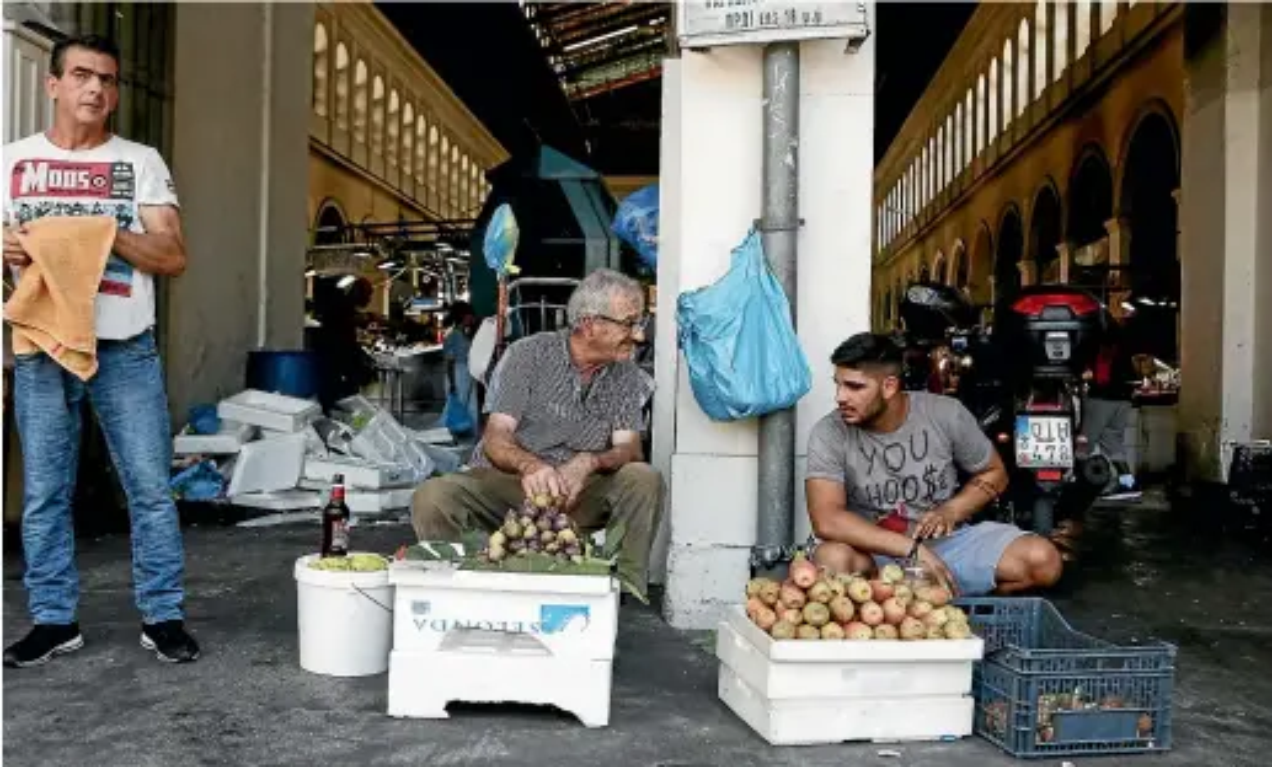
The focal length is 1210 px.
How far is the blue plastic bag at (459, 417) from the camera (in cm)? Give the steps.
Edge pixels: (455, 392), (455, 436)
Physical span ≈ 38.8 cm
Apparent span = 436 − 392 = 44 px
Depth = focal length × physical span / apparent span = 1210 × 38.8 / 44 = 1067.0 cm
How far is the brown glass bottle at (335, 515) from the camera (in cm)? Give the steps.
Edge pixels: (338, 474), (335, 556)
Physical span ≈ 27.7 cm
Apparent span = √((338 − 335)² + (556 − 474)²) = 82 px
Depth = focal length × physical span / apparent span = 1210 × 27.7 / 82 = 408.7 cm
